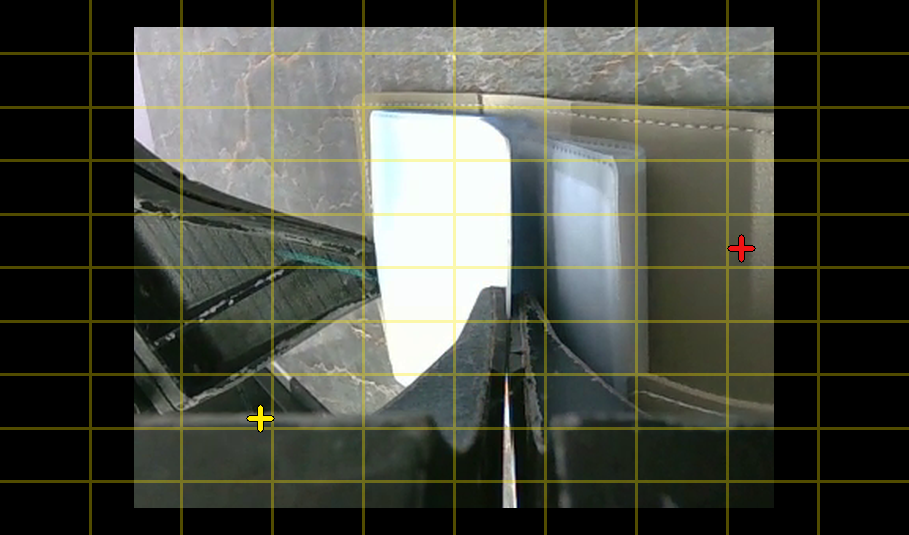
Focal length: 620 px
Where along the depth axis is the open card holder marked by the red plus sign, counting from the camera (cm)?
~11.1 cm
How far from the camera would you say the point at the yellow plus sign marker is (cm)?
~3.7 cm
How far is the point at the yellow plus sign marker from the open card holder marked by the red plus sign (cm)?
~9.9 cm
